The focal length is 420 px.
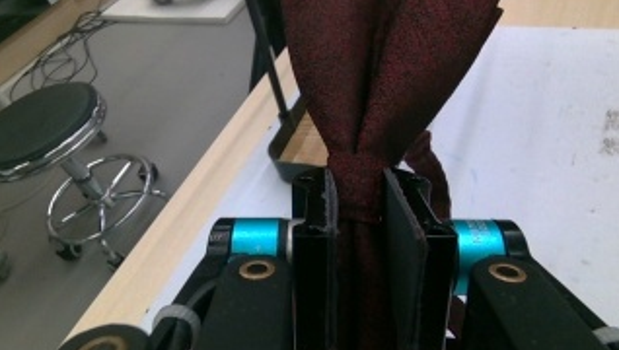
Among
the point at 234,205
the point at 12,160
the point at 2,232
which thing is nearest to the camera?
the point at 234,205

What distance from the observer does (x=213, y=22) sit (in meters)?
2.043

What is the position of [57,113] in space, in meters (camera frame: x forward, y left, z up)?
(0.994, 0.589, 0.143)

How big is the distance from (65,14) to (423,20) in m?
2.796

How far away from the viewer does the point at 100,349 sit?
0.052 metres

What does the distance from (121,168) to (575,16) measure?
51.85 inches

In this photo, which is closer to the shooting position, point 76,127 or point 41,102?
point 76,127

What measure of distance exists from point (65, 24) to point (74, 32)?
0.228 feet

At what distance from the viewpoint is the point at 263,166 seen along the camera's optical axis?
39.0cm

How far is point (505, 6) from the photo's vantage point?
0.497 meters

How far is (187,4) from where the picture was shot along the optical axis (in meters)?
2.193

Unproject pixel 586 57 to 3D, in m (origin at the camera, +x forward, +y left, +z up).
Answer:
(0.385, -0.255, 0.108)

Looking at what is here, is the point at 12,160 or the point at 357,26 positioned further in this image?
the point at 12,160

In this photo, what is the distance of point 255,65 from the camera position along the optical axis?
1.415 m

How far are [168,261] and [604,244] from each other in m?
0.319

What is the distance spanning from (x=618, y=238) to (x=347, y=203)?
10.43 inches

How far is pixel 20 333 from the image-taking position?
1.101 metres

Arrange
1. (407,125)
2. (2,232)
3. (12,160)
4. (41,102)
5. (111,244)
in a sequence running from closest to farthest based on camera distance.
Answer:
(407,125)
(12,160)
(41,102)
(111,244)
(2,232)

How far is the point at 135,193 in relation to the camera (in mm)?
1229

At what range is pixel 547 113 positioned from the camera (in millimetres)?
353

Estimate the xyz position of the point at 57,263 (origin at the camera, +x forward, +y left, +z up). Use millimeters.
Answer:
(1235, 738, -260)

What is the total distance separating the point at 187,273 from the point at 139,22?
2.288 m

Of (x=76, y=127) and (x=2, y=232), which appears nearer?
(x=76, y=127)
